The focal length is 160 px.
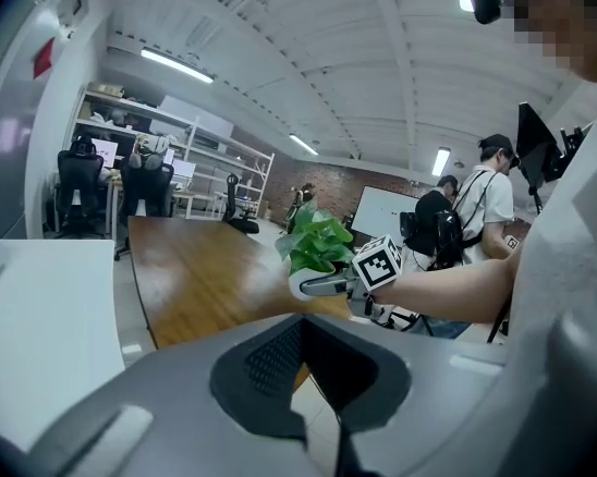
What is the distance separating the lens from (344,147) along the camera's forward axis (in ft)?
13.315

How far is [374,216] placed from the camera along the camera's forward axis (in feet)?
9.424

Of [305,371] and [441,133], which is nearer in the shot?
[305,371]

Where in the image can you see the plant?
(316,244)

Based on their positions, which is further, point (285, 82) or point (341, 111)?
point (341, 111)

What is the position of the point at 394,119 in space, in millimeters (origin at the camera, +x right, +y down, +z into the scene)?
(1666, -2061, 2219)

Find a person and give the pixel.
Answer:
(487, 195)

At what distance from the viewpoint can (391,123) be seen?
2390mm

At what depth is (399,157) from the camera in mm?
3527

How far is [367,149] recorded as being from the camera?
12.595ft

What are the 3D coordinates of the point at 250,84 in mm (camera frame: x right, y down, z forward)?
(-923, -2892, 2337)

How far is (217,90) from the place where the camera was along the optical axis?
8.104ft

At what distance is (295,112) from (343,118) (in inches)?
42.04

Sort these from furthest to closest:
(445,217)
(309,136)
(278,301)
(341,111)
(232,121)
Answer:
(309,136) → (232,121) → (341,111) → (445,217) → (278,301)

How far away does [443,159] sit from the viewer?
2009mm

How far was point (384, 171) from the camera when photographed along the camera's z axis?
3.851m

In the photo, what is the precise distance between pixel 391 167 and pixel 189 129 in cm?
465.3

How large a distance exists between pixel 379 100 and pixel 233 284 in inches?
121.06

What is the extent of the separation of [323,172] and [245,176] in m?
2.324
